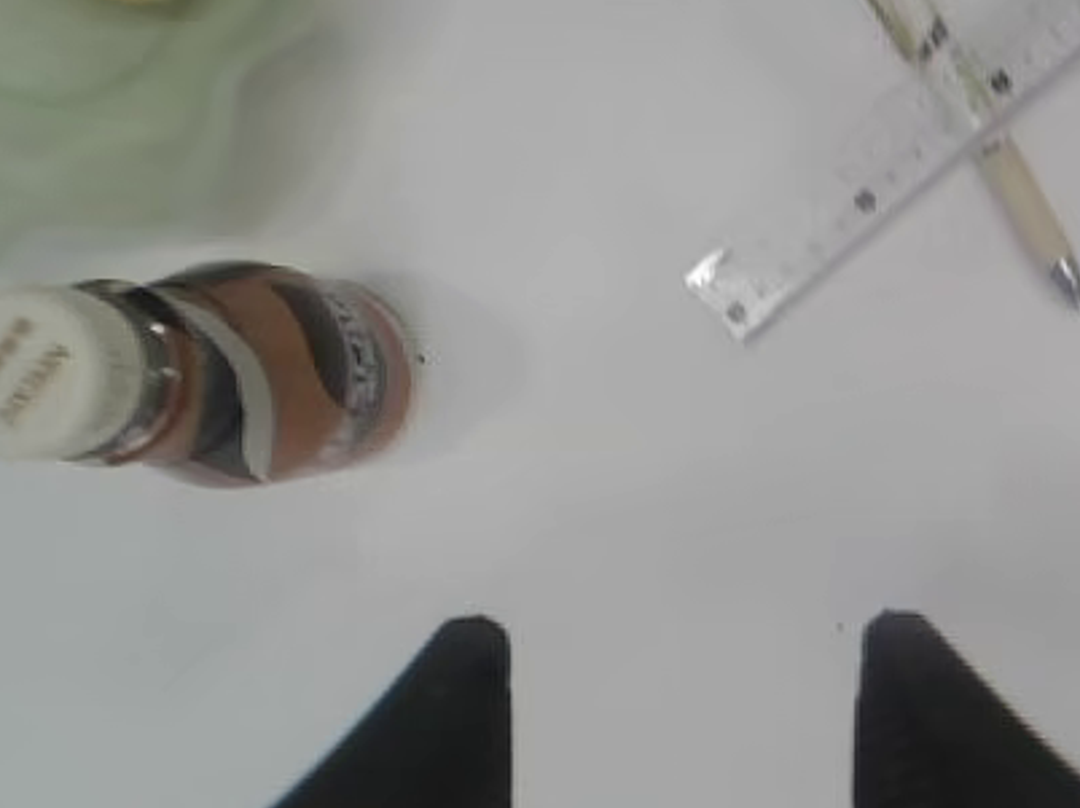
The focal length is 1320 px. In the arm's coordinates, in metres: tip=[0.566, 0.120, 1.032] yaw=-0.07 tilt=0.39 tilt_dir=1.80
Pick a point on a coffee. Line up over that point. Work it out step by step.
Coffee: pixel (205, 369)
Going straight down, the gripper lands at: (782, 474)
Offset right in the image ~ -0.115 m
Offset up in the image ~ 0.030 m
Image right, in the arm's axes = (cos(yaw), sin(yaw)) = (cos(-0.07), sin(-0.07)) = (0.998, -0.070)
Image up, in the arm's axes = (-sin(yaw), cos(yaw)) = (0.070, 0.998)
Move = offset right * image right + offset up * image up = -0.115 * (0.998, -0.070) + 0.030 * (0.070, 0.998) = (-0.113, 0.038) m
Target = tip + move = (0.566, 0.120) + (-0.113, 0.038) = (0.453, 0.158) m
Distance to move = sqrt((-0.113)**2 + 0.038**2) = 0.119 m
Already lined up (within 0.02 m)? 0.119 >= 0.02, so no
